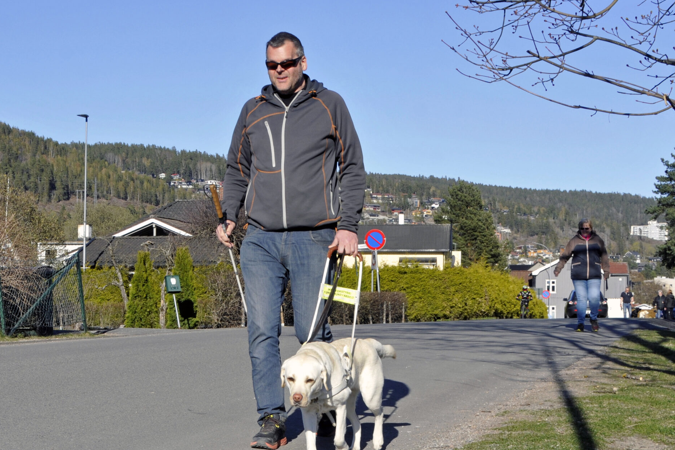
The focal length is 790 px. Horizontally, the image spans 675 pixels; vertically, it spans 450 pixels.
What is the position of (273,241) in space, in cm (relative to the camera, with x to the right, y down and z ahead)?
(-43, 11, 526)

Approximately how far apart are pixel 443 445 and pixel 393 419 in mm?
1051

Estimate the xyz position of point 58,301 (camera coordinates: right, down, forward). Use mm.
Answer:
(-5871, 1605, 16747)

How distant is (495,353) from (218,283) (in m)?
17.1

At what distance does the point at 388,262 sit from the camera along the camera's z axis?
254 feet

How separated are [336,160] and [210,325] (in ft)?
77.3

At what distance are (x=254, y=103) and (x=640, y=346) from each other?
32.5 feet

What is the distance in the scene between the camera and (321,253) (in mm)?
5294

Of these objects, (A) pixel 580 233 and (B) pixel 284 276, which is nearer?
(B) pixel 284 276

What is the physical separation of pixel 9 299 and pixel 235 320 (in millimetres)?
13555

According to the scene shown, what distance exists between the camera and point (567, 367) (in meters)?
10.4

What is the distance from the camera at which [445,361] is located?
10827 mm

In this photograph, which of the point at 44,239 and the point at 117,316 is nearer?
the point at 117,316

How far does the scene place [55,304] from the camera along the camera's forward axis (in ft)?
54.5

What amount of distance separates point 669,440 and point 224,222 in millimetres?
3432

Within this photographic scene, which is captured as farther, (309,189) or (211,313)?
(211,313)

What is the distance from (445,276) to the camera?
38070mm

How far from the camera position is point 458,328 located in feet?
59.5

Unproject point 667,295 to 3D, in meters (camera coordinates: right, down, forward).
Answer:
(26.55, 5.68, 62.96)

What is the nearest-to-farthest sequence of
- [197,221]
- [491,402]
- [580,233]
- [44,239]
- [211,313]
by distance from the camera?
[491,402] < [580,233] < [211,313] < [197,221] < [44,239]

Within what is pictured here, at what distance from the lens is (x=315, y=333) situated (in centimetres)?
516

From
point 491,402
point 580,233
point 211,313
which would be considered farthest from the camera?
point 211,313

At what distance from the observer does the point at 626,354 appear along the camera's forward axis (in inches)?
462
